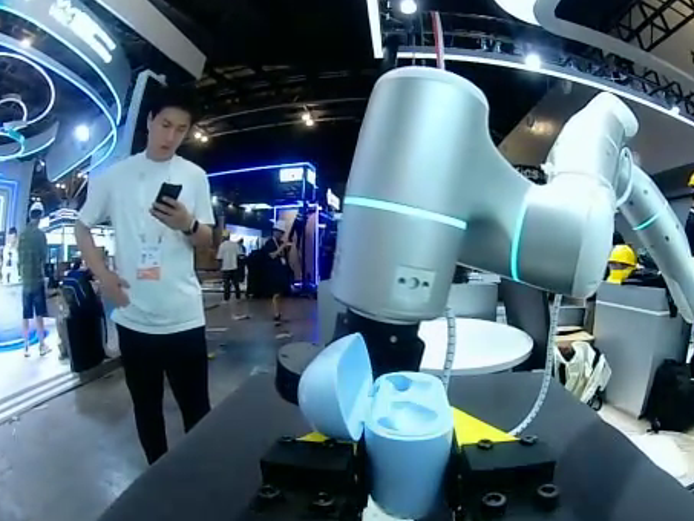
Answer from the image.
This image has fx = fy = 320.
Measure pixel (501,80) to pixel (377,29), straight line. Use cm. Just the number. 226.6
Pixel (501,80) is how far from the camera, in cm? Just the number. 383.7
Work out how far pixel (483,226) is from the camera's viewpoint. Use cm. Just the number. 23.2
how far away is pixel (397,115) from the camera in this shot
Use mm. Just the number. 207
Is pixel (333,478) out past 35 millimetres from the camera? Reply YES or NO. YES
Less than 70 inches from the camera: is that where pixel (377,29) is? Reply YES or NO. NO
